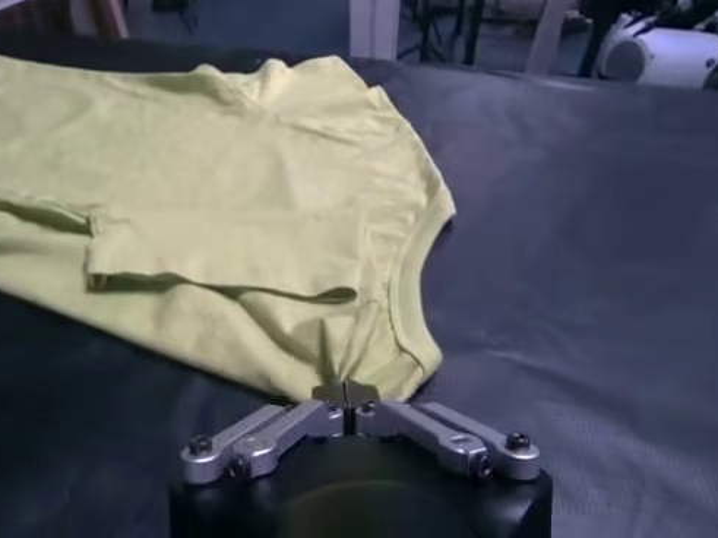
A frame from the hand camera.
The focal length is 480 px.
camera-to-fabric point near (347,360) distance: 26 cm.
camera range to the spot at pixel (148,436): 22 cm.
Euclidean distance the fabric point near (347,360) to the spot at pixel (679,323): 20 cm.
